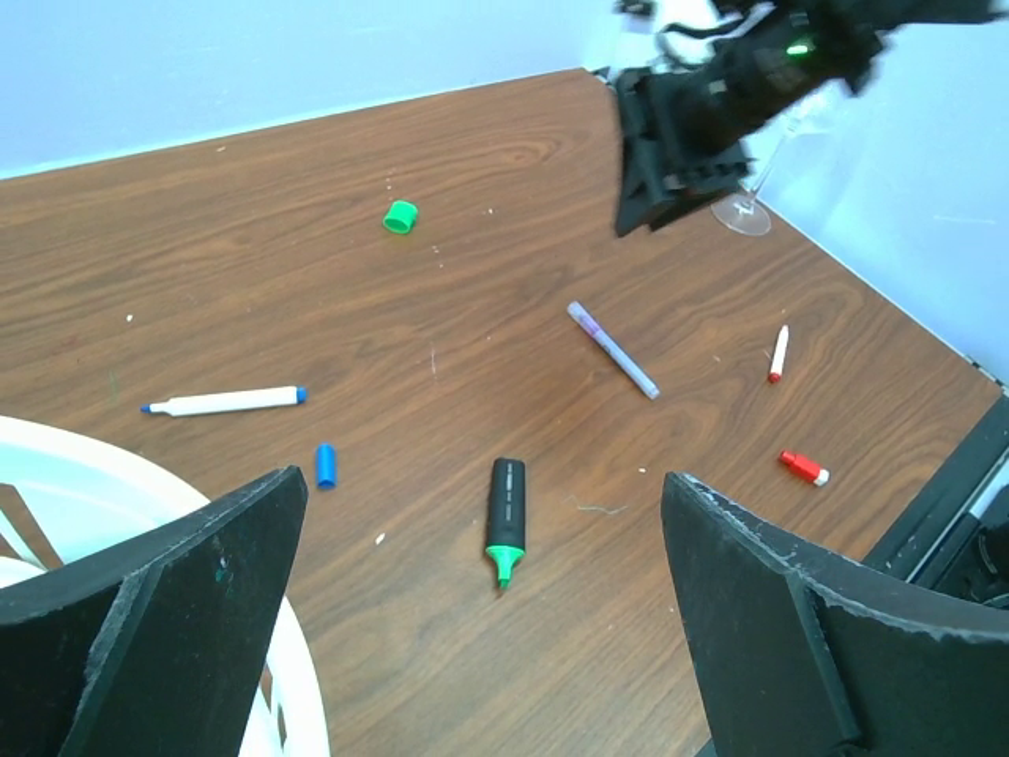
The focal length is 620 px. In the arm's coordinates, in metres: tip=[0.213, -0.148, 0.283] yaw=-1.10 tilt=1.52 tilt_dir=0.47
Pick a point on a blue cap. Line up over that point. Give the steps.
Blue cap: at (323, 456)
Where the gripper would land: (410, 713)
Offset right in the image ≈ -0.077 m
Offset up in the image ≈ 0.159 m
Image right, in the arm's axes = (cos(yaw), sin(yaw)) = (cos(-1.10), sin(-1.10)) = (0.454, -0.891)
Image up, in the arm's axes = (-sin(yaw), cos(yaw)) = (0.891, 0.454)
Move = offset right * image right + offset up * image up = -0.077 * (0.454, -0.891) + 0.159 * (0.891, 0.454) = (0.107, 0.141) m
New position = tip + move = (0.213, -0.148) + (0.107, 0.141) = (0.320, -0.007) m
Length of the move = sqrt(0.107^2 + 0.141^2) = 0.177 m
Lined up before moving (within 0.02 m)? 0.177 >= 0.02, so no
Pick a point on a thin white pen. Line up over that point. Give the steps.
Thin white pen: at (576, 311)
Where the gripper would land: (410, 713)
Offset right in the image ≈ 0.120 m
Offset up in the image ≈ 0.344 m
Image right, in the arm's axes = (cos(yaw), sin(yaw)) = (cos(-1.10), sin(-1.10)) = (0.454, -0.891)
Image up, in the arm's axes = (-sin(yaw), cos(yaw)) = (0.891, 0.454)
Move = offset right * image right + offset up * image up = 0.120 * (0.454, -0.891) + 0.344 * (0.891, 0.454) = (0.361, 0.049) m
New position = tip + move = (0.213, -0.148) + (0.361, 0.049) = (0.574, -0.099) m
Length of the move = sqrt(0.361^2 + 0.049^2) = 0.364 m
Lined up before moving (within 0.02 m)? 0.364 >= 0.02, so no
